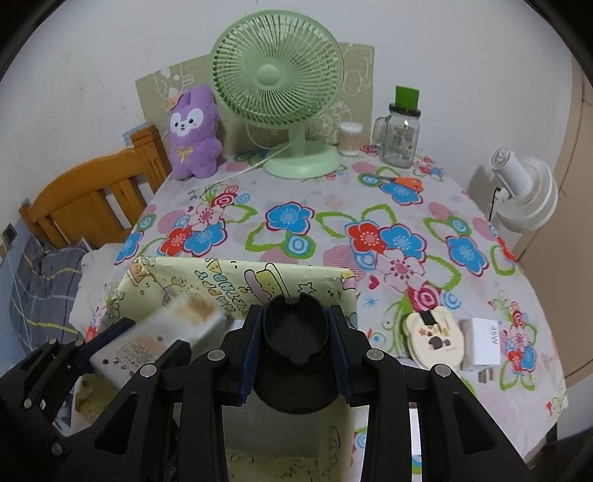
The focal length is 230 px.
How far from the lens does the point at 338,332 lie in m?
0.09

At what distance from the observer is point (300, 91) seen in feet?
0.91

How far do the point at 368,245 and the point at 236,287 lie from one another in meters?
0.20

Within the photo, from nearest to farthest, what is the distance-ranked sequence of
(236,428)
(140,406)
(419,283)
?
1. (140,406)
2. (236,428)
3. (419,283)

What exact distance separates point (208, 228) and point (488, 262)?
1.488 feet

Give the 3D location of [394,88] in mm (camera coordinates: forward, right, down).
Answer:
(425, 252, -419)

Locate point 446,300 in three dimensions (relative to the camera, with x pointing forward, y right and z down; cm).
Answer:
(23.0, 18.6, 5.7)

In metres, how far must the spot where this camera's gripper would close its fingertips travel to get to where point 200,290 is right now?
0.10

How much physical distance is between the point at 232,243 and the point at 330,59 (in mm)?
311

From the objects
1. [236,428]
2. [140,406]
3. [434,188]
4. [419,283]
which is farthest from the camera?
[434,188]

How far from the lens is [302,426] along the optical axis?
0.16 meters

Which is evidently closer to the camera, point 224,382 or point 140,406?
point 140,406

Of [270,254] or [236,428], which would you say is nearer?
[236,428]

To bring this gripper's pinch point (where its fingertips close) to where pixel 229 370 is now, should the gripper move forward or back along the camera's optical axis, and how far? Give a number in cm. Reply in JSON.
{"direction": "back", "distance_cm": 5.7}

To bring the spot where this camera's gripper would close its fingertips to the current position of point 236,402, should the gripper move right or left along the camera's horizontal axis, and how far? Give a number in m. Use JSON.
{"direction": "left", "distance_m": 0.021}

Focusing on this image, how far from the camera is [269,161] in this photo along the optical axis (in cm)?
45.5

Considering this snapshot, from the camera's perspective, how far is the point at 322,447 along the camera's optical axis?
0.14m

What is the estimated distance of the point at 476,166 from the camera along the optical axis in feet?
1.88

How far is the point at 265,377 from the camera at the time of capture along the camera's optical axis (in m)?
0.10

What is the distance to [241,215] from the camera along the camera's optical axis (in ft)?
1.19

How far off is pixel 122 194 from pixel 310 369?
2.446ft

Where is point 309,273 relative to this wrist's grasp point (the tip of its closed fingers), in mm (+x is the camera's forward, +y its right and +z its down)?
(31, 9, -23)

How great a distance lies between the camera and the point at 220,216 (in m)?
0.36

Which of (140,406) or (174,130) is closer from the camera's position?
(140,406)

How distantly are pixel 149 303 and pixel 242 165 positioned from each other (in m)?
0.40

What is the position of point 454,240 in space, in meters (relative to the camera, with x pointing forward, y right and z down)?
(0.295, 0.251, -0.021)

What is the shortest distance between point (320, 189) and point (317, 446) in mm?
382
